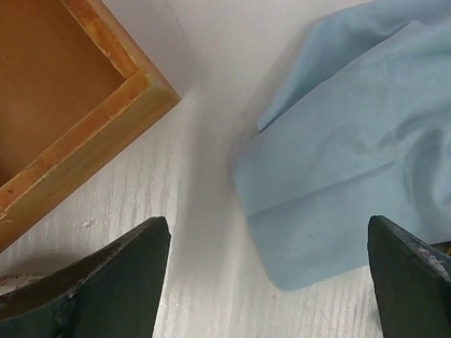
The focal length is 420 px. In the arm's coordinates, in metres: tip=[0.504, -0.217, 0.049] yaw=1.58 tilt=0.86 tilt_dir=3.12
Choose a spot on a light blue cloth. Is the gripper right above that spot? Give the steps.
Light blue cloth: at (406, 130)
Going straight down, the gripper lands at: (264, 216)
Gap right in the picture ~ 0.058 m
Gap up in the picture ~ 0.035 m
Picture right, in the arm's axes = (cos(yaw), sin(yaw)) = (cos(1.58), sin(1.58)) = (-0.009, 1.000)
Picture up, in the arm's axes = (-sin(yaw), cos(yaw)) = (-1.000, -0.009)
Move = gap right * picture right + gap up * picture up = 0.058 * (-0.009, 1.000) + 0.035 * (-1.000, -0.009) = (-0.036, 0.058) m
New position = tip + move = (0.504, -0.217) + (-0.036, 0.058) = (0.468, -0.159) m
Length of the move = sqrt((-0.036)**2 + 0.058**2) = 0.068 m
Lined up (within 0.02 m)? 0.068 >= 0.02, so no
